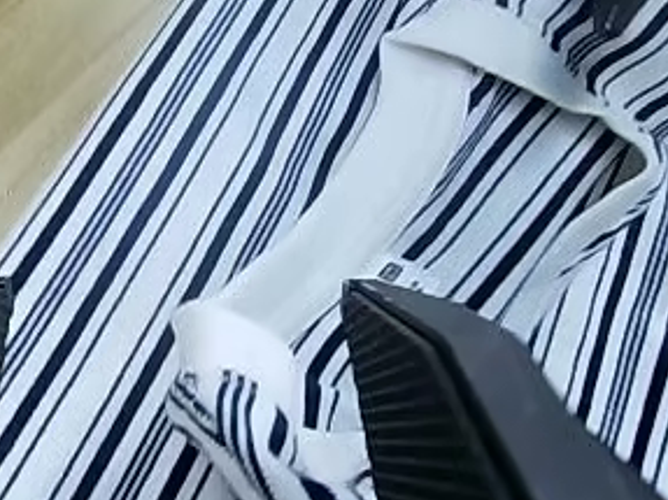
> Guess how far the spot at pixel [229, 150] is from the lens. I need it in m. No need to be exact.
0.19 meters
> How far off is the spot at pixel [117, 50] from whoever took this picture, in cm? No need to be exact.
20 centimeters
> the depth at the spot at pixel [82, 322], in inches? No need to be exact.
6 inches
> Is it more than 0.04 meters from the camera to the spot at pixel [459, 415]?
yes
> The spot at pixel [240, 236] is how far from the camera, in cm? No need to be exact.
18 centimeters
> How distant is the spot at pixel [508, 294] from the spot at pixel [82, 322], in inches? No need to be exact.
4 inches
